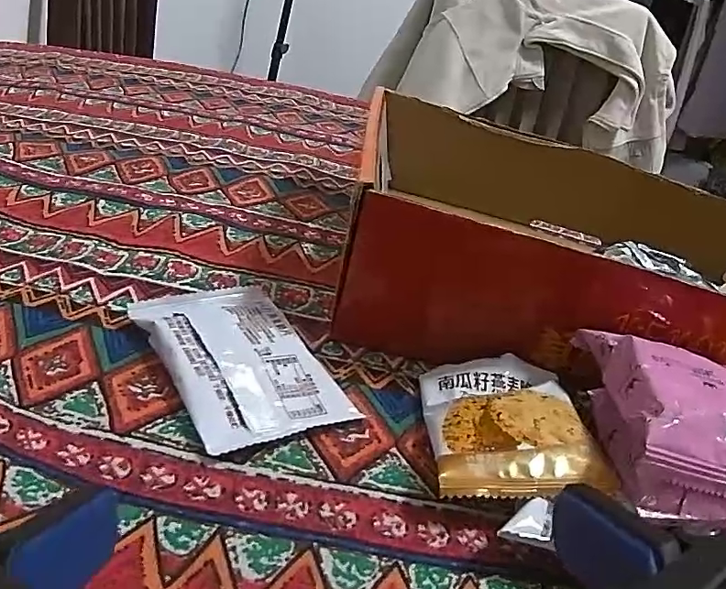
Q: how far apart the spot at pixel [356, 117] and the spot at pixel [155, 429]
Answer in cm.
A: roughly 49.9 centimetres
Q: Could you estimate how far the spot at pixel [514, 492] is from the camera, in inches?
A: roughly 8.4 inches
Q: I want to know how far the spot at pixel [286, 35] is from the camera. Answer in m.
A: roughly 1.805 metres
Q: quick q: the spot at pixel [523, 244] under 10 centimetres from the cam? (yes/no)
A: no
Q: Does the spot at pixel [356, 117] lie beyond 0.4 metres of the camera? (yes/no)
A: yes
